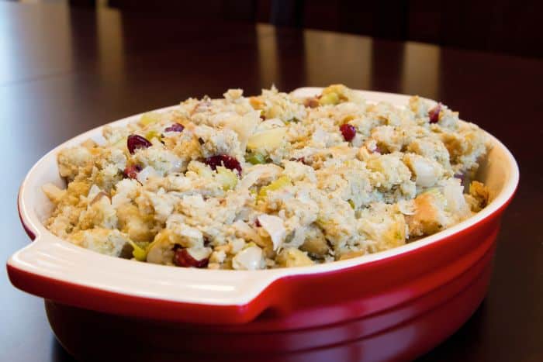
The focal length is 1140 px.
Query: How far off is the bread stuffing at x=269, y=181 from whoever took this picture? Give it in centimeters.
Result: 51.1 centimeters
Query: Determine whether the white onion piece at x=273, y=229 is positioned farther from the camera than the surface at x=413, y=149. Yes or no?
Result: no
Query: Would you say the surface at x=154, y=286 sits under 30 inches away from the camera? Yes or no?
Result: yes
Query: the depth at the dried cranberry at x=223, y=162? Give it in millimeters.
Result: 520 millimeters
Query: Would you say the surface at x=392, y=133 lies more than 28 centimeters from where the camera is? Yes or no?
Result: yes
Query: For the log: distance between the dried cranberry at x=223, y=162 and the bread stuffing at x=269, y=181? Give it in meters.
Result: 0.024 meters
